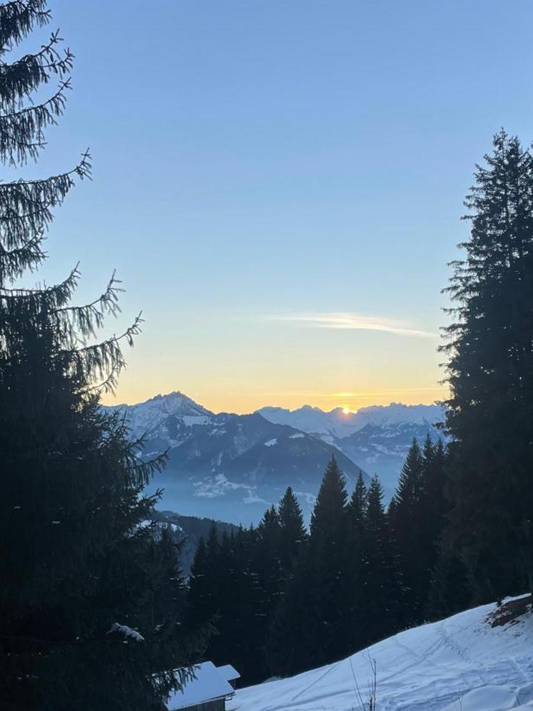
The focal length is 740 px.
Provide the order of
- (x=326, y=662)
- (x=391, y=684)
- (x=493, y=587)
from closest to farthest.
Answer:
(x=391, y=684) < (x=493, y=587) < (x=326, y=662)

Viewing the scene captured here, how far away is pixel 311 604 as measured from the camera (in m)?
45.3

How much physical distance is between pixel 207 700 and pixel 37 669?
2922 centimetres

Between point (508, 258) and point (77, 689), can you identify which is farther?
point (508, 258)

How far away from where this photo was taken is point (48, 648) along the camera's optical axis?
7242 mm

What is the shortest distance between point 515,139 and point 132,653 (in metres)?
25.2

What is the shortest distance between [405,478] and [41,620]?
4917cm

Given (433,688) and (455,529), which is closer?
(433,688)

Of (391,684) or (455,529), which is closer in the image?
(391,684)

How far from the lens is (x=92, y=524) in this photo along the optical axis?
7.22 metres

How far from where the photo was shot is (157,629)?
8.56 meters

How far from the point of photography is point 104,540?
7421 mm

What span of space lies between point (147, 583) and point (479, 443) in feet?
62.1

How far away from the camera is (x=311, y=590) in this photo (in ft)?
149

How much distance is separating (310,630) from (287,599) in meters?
2.44

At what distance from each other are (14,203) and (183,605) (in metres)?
5.43

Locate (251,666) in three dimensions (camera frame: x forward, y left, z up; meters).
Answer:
(52.20, 1.09, -22.77)

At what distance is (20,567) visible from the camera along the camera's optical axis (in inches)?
264

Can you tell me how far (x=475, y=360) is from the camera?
26.5 meters

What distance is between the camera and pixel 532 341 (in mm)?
25298

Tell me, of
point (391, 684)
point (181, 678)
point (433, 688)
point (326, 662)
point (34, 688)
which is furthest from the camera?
point (326, 662)

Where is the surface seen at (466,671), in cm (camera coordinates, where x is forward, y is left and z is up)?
(1680, -472, -746)

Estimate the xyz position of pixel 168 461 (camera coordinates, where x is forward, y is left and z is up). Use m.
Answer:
(9.82, 1.32, -1.44)
